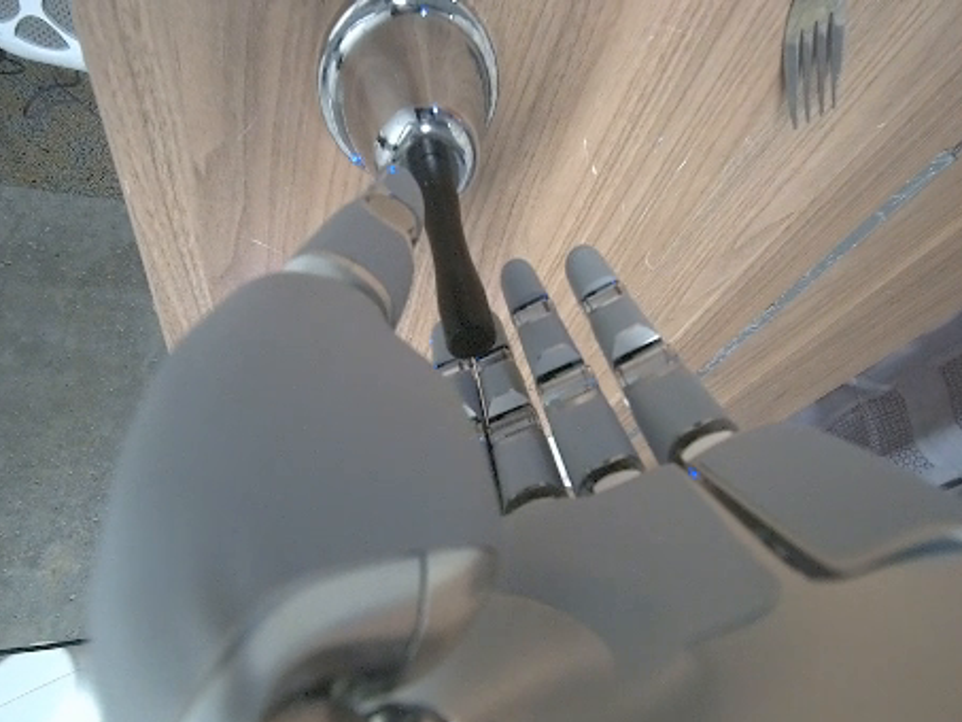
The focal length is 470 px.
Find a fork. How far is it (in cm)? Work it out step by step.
Position in the image: (812, 43)
Opposite edges: (784, 63), (839, 63)
Size in pixels = 839 − 784 = 55 px
True size ≈ 2.8 cm
Depth = focal length × true size ÷ size in pixels = 470 × 2.8 ÷ 55 = 23.9 cm
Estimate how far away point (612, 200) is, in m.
0.277
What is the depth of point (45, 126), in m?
1.024
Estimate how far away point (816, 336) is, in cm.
47.2
